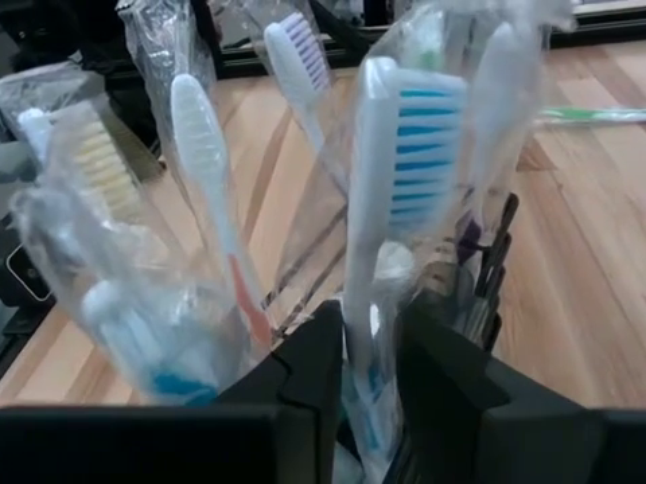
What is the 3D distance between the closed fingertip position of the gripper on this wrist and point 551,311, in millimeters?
209

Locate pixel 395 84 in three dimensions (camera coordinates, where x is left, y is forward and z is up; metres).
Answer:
(-0.014, 0.083, 0.030)

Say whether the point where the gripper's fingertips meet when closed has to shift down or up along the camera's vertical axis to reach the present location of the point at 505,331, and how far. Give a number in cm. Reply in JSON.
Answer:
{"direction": "down", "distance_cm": 3.6}

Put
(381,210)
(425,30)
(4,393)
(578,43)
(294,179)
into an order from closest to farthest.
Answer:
1. (381,210)
2. (425,30)
3. (4,393)
4. (294,179)
5. (578,43)

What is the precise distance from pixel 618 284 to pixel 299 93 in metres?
0.249

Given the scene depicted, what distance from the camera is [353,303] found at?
98mm

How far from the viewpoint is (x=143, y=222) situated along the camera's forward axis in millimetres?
110

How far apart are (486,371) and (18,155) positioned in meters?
0.810

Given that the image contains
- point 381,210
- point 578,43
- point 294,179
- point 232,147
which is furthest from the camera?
point 578,43

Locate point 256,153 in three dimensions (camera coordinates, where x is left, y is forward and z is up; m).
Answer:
(0.072, 0.471, 0.095)

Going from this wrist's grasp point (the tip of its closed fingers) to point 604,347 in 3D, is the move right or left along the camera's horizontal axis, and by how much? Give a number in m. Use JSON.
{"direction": "right", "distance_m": 0.150}

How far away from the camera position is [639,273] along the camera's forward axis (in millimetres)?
283

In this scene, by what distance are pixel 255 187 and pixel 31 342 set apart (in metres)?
0.219

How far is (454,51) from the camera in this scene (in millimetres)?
114

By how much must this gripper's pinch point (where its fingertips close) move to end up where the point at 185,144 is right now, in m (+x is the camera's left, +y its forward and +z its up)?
(0.051, 0.017, 0.047)

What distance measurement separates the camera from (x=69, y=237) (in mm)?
98

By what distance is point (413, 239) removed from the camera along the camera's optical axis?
0.099 metres

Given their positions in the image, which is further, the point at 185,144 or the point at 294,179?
the point at 294,179

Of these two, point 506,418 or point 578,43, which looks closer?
point 506,418

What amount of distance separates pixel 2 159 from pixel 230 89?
1.248 ft

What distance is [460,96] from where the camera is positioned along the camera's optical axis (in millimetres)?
90

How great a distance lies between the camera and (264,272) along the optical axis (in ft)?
1.086

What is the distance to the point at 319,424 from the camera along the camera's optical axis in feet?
0.217

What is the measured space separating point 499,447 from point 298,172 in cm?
39.3

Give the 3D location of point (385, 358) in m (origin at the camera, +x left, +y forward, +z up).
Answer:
(-0.015, 0.105, -0.028)

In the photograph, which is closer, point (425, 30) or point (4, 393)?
point (425, 30)
